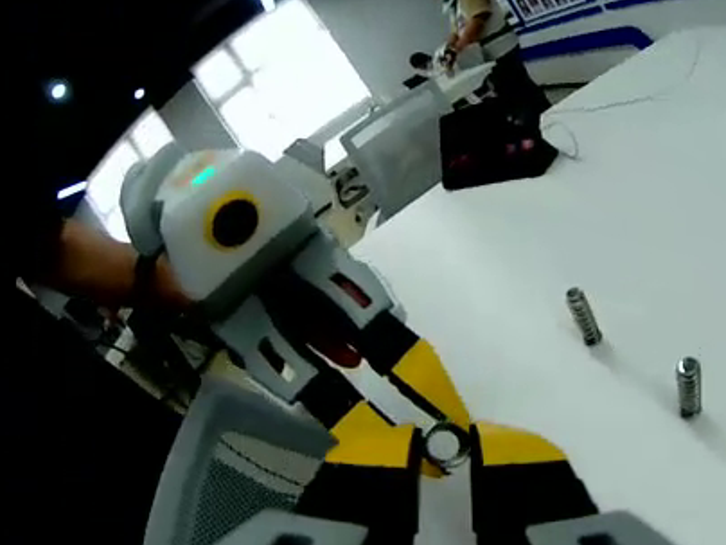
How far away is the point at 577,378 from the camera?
0.809 feet

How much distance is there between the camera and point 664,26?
1444 mm

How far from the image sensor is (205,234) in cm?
15.0

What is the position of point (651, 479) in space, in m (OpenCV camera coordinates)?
(0.162, 0.132, 0.153)

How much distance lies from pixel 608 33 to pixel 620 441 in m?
3.085

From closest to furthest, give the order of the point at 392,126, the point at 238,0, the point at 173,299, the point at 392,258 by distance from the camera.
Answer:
the point at 173,299 → the point at 392,258 → the point at 392,126 → the point at 238,0

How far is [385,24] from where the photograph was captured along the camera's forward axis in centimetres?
388.4

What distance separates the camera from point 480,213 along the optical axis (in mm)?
547

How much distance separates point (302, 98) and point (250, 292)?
14.807 feet

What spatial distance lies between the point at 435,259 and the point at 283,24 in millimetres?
4504

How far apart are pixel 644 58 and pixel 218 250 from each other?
3.253 feet

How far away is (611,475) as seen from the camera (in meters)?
0.174

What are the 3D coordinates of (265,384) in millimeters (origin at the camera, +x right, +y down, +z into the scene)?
(-46, 50, 164)

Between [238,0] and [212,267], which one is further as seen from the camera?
[238,0]

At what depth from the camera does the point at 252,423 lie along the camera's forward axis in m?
0.317

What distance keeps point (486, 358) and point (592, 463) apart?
149 millimetres

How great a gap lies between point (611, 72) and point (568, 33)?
2.560 meters

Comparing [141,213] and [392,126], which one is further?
[392,126]

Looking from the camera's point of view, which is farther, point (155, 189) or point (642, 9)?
point (642, 9)

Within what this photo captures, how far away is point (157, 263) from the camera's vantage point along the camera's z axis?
0.257m

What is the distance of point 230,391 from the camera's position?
0.320m

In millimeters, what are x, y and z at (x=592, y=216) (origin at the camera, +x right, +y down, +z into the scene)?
(258, -62, 369)

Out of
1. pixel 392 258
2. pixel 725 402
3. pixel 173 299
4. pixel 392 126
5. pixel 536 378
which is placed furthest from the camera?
pixel 392 126
